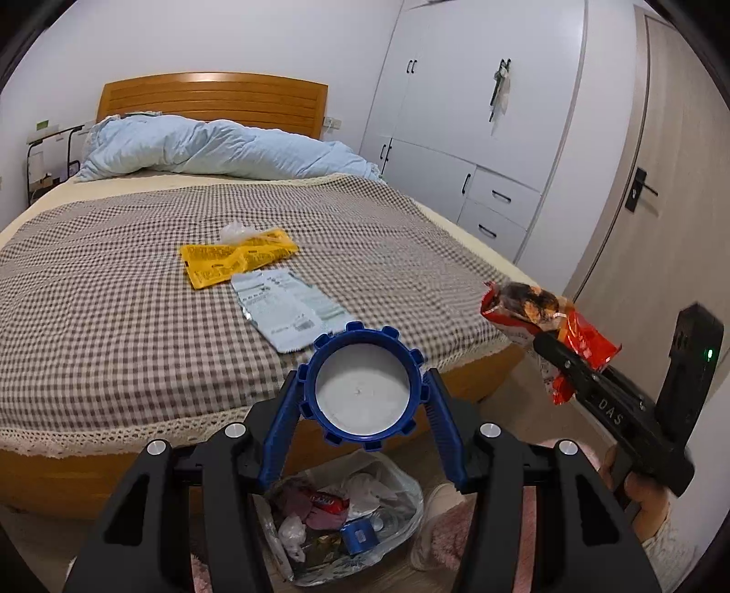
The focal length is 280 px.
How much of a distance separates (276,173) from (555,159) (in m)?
1.229

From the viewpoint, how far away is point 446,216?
5.185 ft

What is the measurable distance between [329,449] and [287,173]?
95.9cm

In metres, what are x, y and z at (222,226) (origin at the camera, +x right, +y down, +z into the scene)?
(-0.301, -0.175, 0.544)

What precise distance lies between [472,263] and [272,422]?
681mm

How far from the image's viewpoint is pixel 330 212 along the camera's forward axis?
30.05 inches

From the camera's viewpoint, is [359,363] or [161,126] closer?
[359,363]

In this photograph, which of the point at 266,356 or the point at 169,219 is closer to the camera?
the point at 266,356

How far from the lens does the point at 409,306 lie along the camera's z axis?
45.2 centimetres

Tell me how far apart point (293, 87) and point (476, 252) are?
6.185ft

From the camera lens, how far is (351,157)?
3.637 ft

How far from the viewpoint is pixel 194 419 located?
235 mm

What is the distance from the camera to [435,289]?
530 millimetres

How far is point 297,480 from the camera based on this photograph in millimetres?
431

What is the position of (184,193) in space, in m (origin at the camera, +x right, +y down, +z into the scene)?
(-0.554, -0.356, 0.702)

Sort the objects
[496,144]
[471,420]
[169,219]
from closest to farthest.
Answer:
[471,420], [169,219], [496,144]

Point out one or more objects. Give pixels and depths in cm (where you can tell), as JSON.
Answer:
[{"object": "door", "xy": [648, 192]}, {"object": "pale wrapper", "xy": [288, 306], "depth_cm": 35.7}, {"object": "bed", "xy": [114, 292]}, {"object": "round blue lid", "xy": [365, 388], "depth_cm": 11.1}, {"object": "clear trash bag", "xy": [347, 516]}, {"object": "yellow wrapper", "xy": [237, 258], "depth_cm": 40.7}]

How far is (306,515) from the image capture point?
383mm
